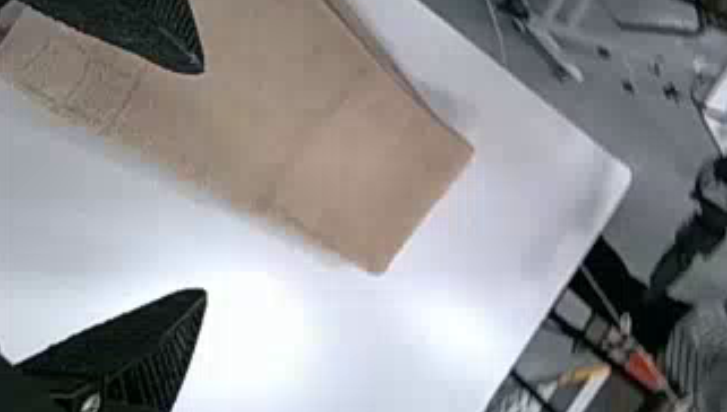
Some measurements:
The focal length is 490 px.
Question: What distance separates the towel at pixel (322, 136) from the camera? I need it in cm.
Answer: Roughly 42.1 cm

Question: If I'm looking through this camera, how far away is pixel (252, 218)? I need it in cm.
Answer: Roughly 44.3 cm

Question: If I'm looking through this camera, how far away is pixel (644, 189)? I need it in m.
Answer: Roughly 3.181 m

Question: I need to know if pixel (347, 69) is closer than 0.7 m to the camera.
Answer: Yes

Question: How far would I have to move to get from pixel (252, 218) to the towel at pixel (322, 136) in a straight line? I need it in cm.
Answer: Roughly 9.7 cm

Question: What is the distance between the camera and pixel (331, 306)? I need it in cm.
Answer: Roughly 57.1 cm

